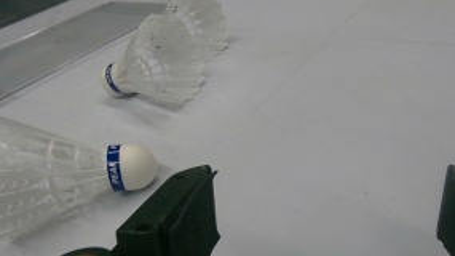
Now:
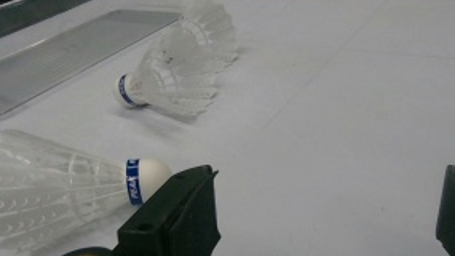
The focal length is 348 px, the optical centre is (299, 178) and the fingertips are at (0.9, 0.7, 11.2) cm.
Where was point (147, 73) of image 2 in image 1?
[132, 61]
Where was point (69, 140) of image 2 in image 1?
[54, 127]
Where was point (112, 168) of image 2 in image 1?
[93, 154]
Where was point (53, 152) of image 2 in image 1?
[31, 137]
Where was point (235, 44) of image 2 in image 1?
[225, 33]
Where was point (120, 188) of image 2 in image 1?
[101, 173]
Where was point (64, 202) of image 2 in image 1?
[43, 187]
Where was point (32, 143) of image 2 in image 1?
[10, 127]
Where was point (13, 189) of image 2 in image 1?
out of view
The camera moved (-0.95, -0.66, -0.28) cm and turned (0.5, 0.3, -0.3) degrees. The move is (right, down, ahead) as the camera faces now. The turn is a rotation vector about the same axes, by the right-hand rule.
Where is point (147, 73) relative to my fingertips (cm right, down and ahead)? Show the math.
In image 1: (132, 61)
Lens distortion: small
Corrected for the turn = (132, 61) rotated by (-0.5, -0.3, 0.3) degrees = (131, 63)
Disparity in x = 131 - 147 = -16 px
Pixels from centre = 131 - 299 = -168 px
Depth = (focal length * move right - pixels from centre * move ahead) / disparity = (348 * (-0.95) - (-168) * (-0.28)) / (-16) = (-330.6 - 47.04) / (-16) = -377.64 / (-16) = 23.6 cm
Right of the camera = (x - centre x) * depth / focal length = (147 - 299) * 23.6 / 348 = -10.3 cm
Down from the camera = (y - centre y) * depth / focal length = (73 - 178) * 23.6 / 348 = -7.1 cm
Offset = (right, down, depth) - fingertips = (-10.3, -7.1, 23.6) - (0.9, 0.7, 11.2) = (-11.2, -7.8, 12.4) cm
If I closed now, would that point be between the fingertips? no
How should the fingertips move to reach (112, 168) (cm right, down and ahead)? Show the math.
In image 1: (93, 154)
Lens distortion: small
Corrected for the turn = (93, 154) rotated by (-0.5, -0.3, 0.3) degrees = (91, 156)
Disparity in x = 91 - 112 = -21 px
Pixels from centre = 91 - 299 = -208 px
Depth = (focal length * move right - pixels from centre * move ahead) / disparity = (348 * (-0.95) - (-208) * (-0.28)) / (-21) = (-330.6 - 58.24) / (-21) = -388.84 / (-21) = 18.5 cm
Right of the camera = (x - centre x) * depth / focal length = (112 - 299) * 18.5 / 348 = -9.9 cm
Down from the camera = (y - centre y) * depth / focal length = (168 - 178) * 18.5 / 348 = -0.5 cm
Offset = (right, down, depth) - fingertips = (-9.9, -0.5, 18.5) - (0.9, 0.7, 11.2) = (-10.8, -1.2, 7.3) cm
If I closed now, would that point be between the fingertips? no
